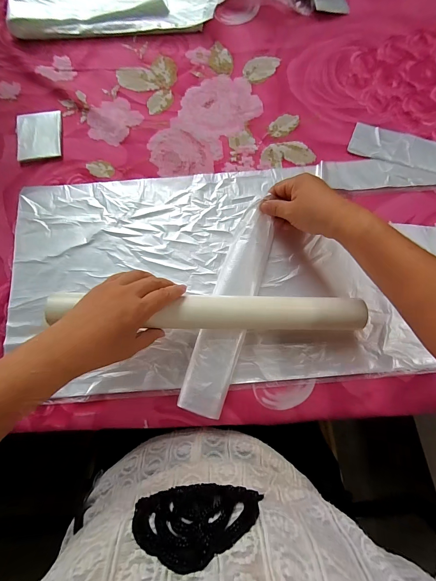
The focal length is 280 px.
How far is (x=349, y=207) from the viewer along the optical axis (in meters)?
0.285

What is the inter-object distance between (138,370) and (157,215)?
0.213 m

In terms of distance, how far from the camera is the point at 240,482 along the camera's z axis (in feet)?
0.948

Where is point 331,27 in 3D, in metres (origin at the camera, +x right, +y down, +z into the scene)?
(0.185, -0.431, 0.453)

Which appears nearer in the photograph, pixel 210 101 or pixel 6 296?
pixel 6 296

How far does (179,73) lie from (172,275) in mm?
336

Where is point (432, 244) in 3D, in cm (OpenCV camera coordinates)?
(28.7, -6.2, 37.0)

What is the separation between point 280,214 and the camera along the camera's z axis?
0.340 meters

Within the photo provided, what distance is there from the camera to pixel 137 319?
0.259 metres

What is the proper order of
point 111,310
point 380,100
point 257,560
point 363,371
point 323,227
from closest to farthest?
point 257,560
point 111,310
point 323,227
point 363,371
point 380,100

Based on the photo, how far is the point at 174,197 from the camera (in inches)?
15.64

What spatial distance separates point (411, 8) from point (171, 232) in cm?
54.8

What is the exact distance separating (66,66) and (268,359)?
54.9 centimetres

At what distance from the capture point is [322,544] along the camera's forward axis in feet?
0.628

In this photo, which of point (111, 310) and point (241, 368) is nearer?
point (111, 310)

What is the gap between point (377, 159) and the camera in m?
0.401

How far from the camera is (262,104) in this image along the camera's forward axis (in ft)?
1.395

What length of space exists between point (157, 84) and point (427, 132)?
1.366ft

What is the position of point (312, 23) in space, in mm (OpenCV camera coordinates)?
(155, -441, 455)

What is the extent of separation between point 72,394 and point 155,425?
0.109 m

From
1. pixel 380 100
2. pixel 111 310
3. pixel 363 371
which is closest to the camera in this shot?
pixel 111 310

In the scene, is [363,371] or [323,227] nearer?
[323,227]

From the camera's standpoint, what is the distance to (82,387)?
34.0cm
